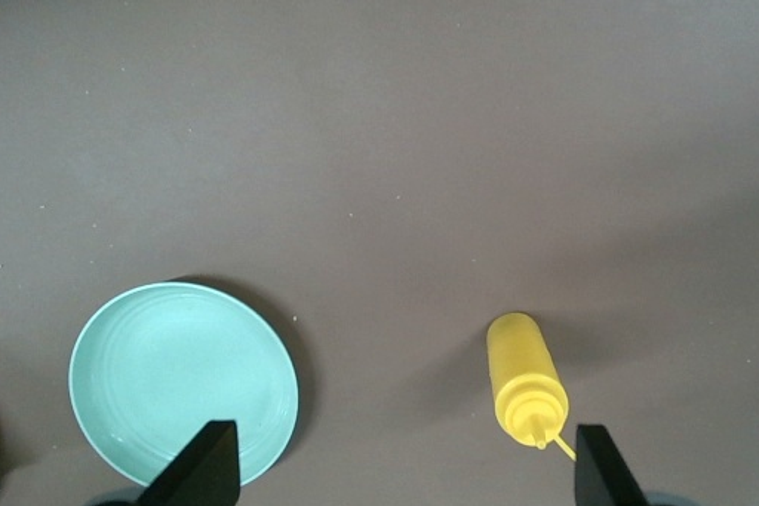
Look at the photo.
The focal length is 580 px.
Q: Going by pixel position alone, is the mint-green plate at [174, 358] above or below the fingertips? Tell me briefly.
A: In the picture, the mint-green plate at [174, 358] is above the fingertips.
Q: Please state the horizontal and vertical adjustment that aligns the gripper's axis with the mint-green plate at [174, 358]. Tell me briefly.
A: Shift 23.1 cm left and 9.5 cm down.
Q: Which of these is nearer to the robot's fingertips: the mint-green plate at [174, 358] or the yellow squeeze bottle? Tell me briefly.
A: That would be the yellow squeeze bottle.
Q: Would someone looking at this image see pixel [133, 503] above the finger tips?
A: No.
